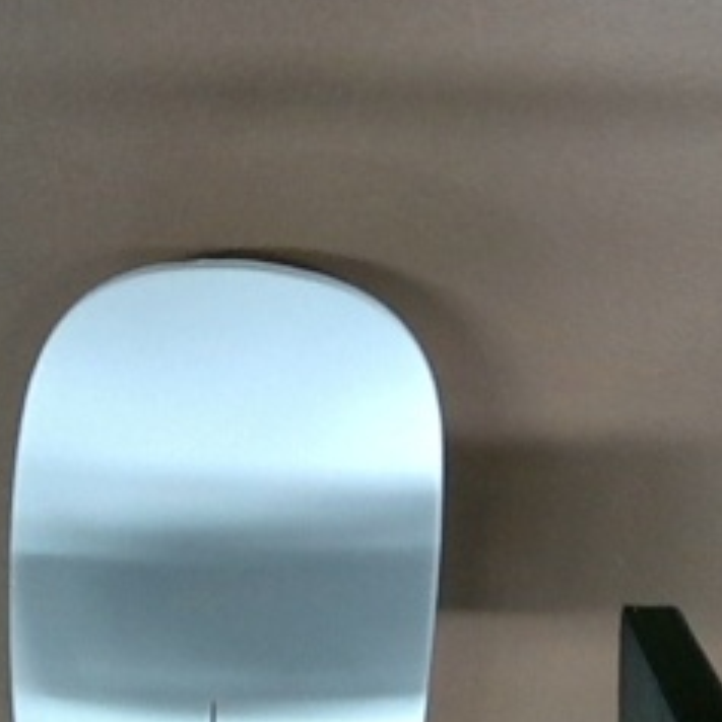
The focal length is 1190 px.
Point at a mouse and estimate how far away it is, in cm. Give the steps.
Pixel: (230, 434)
Opposite edges: (10, 581), (437, 581)
Apparent span = 437 - 10 = 427 px
Real span ≈ 5.9 cm
Distance from the camera = focal length * real span / apparent span = 1190 * 5.9 / 427 = 16.4 cm
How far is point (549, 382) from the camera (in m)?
0.17
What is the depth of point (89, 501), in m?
0.16
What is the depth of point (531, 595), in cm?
18.2
